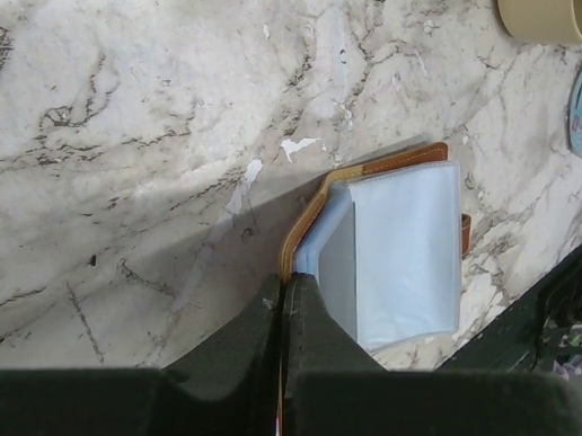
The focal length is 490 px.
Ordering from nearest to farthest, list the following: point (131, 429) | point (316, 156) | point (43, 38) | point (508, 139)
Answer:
point (131, 429)
point (43, 38)
point (316, 156)
point (508, 139)

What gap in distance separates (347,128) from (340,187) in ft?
0.09

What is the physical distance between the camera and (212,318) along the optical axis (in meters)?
0.19

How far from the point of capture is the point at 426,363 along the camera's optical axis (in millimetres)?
312

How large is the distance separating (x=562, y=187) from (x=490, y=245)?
4.69 inches

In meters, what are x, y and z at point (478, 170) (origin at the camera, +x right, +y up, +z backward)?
(0.117, 0.029, -0.298)

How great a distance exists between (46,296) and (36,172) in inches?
1.45

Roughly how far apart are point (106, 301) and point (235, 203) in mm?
56

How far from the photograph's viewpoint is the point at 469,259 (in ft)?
1.04

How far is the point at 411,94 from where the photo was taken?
0.24m

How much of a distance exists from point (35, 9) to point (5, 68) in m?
0.02

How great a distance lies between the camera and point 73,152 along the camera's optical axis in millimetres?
141

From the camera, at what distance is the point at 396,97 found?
0.751ft

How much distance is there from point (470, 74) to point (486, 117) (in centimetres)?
3.4

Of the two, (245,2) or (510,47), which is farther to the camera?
(510,47)

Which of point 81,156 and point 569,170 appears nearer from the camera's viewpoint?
point 81,156

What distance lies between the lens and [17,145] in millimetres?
131

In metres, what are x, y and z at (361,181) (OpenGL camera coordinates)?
(0.031, 0.016, -0.214)

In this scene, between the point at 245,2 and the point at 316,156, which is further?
the point at 316,156

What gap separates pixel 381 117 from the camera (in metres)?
0.23

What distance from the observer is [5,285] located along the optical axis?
0.450ft

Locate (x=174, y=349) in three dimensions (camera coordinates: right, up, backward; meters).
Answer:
(-0.042, -0.048, -0.180)

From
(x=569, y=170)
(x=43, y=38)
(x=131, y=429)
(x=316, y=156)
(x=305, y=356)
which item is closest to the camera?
(x=131, y=429)
